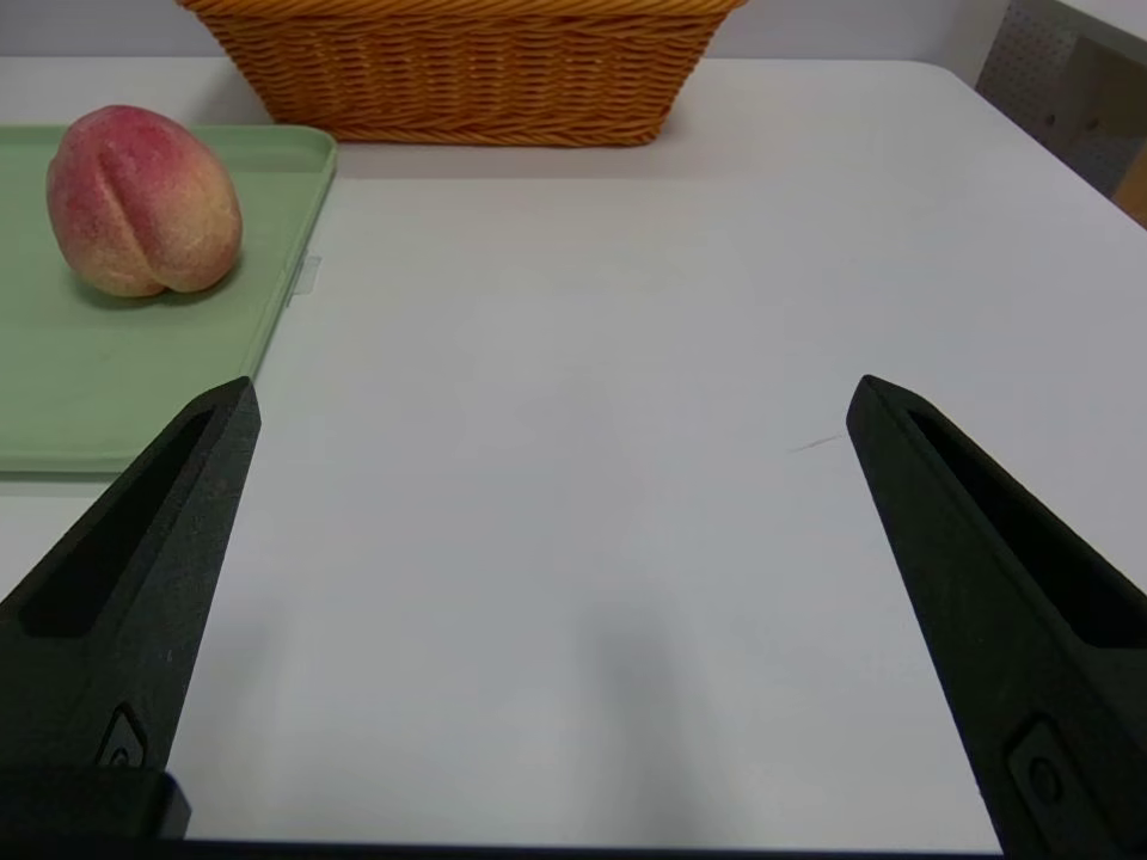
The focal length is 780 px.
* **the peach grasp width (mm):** 70
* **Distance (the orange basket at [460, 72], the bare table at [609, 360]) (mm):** 206
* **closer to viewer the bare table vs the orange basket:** bare table
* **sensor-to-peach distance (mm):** 287
